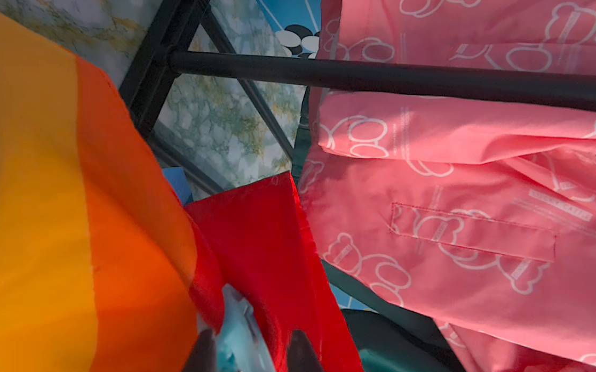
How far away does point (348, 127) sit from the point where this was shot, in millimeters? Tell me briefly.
Looks like 254 millimeters.

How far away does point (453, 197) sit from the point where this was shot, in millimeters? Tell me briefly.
Looks like 290 millimeters.

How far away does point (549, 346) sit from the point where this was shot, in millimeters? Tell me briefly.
Looks like 273 millimeters.

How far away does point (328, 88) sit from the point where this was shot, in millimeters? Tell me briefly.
Looks like 298 millimeters.

